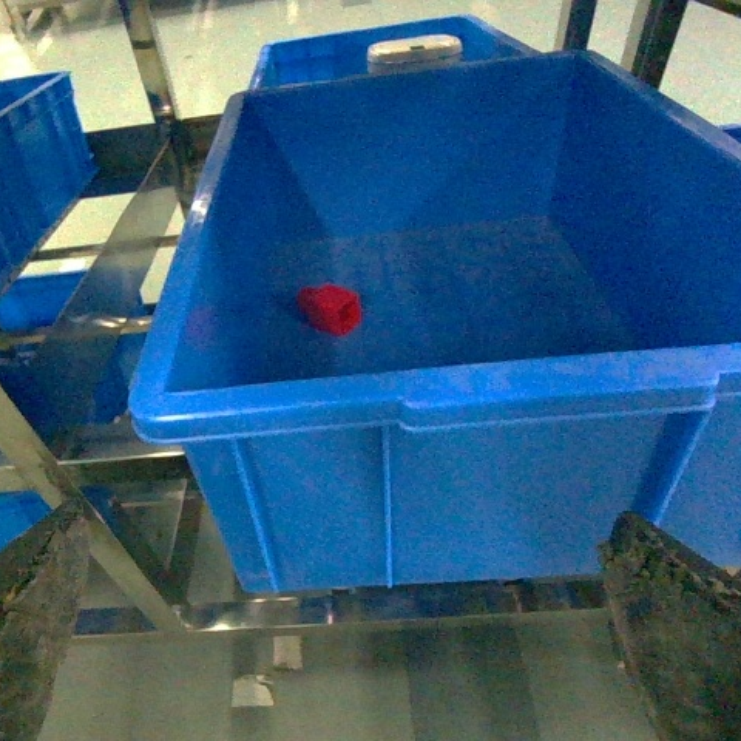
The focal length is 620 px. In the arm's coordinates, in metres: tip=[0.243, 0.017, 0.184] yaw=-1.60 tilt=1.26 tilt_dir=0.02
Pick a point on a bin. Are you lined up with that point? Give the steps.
Bin: at (434, 411)
Where the gripper would land if it went straight down: below the picture
Error right in the picture ≈ 0.032 m
Error up in the picture ≈ 0.103 m
Picture right, in the arm's axes = (cos(yaw), sin(yaw)) = (cos(-1.60), sin(-1.60)) = (-0.029, -1.000)
Picture up, in the arm's axes = (-sin(yaw), cos(yaw)) = (1.000, -0.029)
Move = error right × picture right + error up × picture up = 0.032 × (-0.029, -1.000) + 0.103 × (1.000, -0.029) = (0.102, -0.035) m
New position = tip + move = (0.243, 0.017) + (0.102, -0.035) = (0.345, -0.018) m
Length of the move = √(0.102² + (-0.035)²) = 0.108 m
Lined up (within 0.02 m)? 0.108 ≥ 0.02, so no
